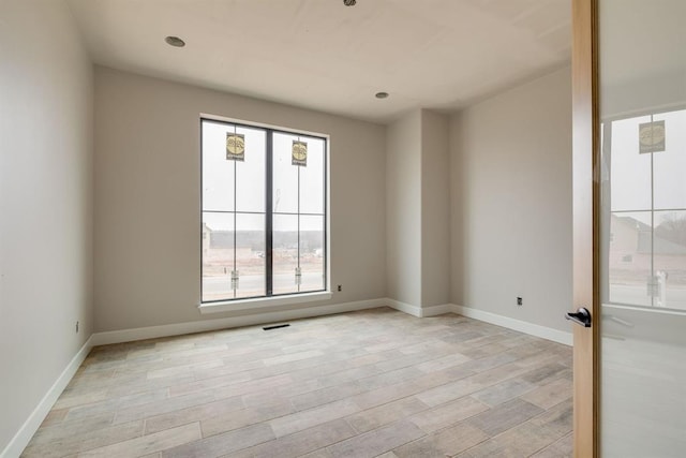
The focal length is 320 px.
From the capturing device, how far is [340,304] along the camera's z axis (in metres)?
4.82

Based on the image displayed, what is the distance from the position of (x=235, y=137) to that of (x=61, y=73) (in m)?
1.96

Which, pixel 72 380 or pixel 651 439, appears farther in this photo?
pixel 72 380

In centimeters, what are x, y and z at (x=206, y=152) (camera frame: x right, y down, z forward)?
(-175, -98, 405)

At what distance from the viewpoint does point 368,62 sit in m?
3.33

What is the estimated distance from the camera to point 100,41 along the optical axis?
2.95 m

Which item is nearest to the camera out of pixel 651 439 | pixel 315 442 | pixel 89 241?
pixel 651 439

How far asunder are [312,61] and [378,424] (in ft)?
10.8

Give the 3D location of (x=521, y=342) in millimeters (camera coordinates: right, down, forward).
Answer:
(1949, 1241, 3449)

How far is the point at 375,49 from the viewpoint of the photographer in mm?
3086

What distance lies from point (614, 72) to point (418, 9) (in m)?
1.85

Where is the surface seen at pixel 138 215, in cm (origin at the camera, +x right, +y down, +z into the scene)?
(-229, -16, 355)

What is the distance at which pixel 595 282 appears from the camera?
118cm

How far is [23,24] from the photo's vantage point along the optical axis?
1813 millimetres

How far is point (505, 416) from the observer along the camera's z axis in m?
2.09

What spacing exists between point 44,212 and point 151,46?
1897mm

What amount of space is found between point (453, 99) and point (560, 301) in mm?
2795

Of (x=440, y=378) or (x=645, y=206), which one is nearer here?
(x=645, y=206)

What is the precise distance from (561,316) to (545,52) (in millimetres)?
2741

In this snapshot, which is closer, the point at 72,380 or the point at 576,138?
the point at 576,138

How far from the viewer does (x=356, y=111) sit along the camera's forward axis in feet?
15.4

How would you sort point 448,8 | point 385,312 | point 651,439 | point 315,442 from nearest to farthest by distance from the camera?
point 651,439, point 315,442, point 448,8, point 385,312

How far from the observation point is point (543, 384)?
252 cm
